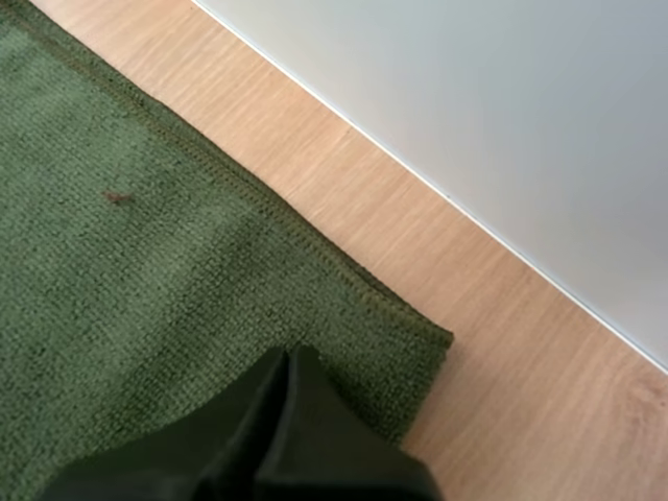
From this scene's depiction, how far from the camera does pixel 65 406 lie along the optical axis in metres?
0.117

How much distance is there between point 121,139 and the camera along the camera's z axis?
0.500ft

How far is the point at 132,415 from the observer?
0.378ft

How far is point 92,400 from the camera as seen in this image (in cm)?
11.7

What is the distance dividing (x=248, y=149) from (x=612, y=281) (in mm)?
128

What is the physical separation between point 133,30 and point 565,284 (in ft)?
0.662

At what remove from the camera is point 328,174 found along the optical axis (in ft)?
0.486

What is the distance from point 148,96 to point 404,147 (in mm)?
105

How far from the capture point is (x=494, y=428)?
0.387 ft

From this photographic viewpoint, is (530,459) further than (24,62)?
No

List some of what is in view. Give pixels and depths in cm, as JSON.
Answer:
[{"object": "flat towel", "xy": [125, 272], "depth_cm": 13.1}]

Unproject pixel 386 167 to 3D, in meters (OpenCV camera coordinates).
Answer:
(0.018, -0.032, 0.148)

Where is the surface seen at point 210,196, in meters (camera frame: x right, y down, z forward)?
(-0.044, -0.020, 0.139)

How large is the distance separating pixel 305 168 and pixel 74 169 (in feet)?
0.274

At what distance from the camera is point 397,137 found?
140 mm

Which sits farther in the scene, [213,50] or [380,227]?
[213,50]

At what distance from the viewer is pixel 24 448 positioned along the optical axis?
114 millimetres

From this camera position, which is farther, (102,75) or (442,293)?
(102,75)
